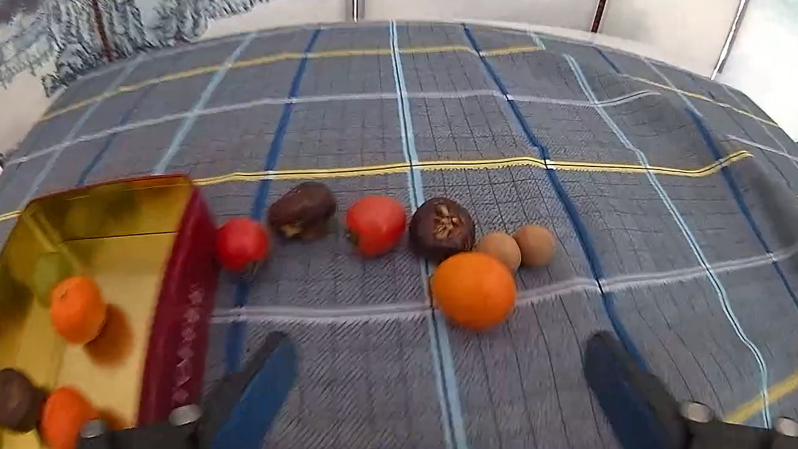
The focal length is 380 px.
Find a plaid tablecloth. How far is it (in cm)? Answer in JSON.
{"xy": [626, 157], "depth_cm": 30.0}
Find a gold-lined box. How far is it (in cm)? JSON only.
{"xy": [183, 304], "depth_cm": 13.8}
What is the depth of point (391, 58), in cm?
38.2
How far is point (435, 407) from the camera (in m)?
0.15
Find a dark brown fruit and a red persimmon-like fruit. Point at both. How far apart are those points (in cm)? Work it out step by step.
Dark brown fruit: at (444, 228), depth ≈ 19.9 cm
Red persimmon-like fruit: at (376, 222), depth ≈ 19.0 cm
Offset across the image ≈ 3.5 cm
Depth offset = 19.9 - 19.0 = 0.9 cm
Distance = √(offset across the image² + depth offset²) = √(3.5² + 0.9²) = 3.6 cm
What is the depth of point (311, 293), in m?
0.19
